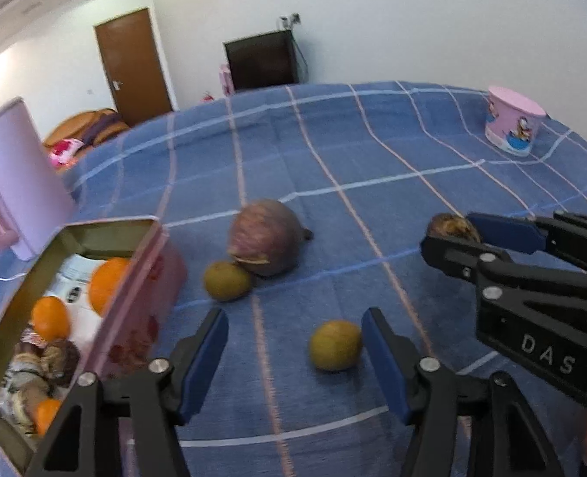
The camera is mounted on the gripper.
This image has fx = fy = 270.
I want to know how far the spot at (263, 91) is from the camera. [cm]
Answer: Around 33.7 cm.
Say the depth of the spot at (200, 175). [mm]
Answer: Somewhere near 295 mm.
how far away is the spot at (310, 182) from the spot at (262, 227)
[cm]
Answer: About 11.8 cm, straight-line.
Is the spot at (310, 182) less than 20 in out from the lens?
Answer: yes
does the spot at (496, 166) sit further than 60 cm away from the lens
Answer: no
